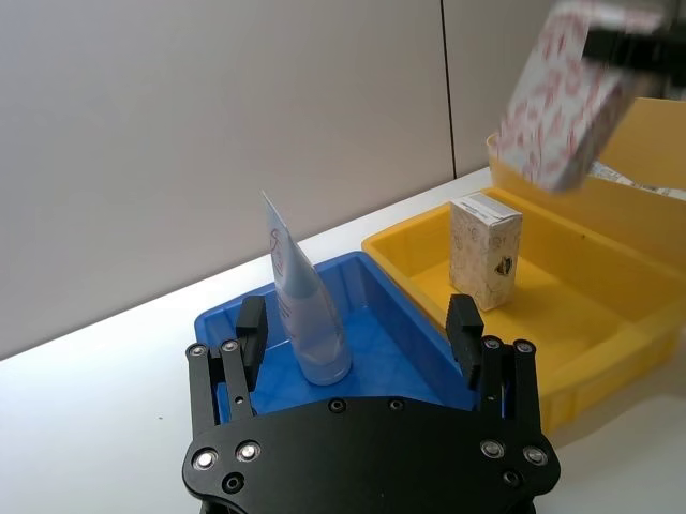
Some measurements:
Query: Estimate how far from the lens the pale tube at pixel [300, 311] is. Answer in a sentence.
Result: That's 321 mm.
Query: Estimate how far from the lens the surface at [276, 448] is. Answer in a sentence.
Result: That's 111 mm.
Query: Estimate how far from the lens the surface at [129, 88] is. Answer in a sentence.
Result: That's 418 mm.
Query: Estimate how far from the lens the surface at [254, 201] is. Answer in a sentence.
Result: That's 540 mm.
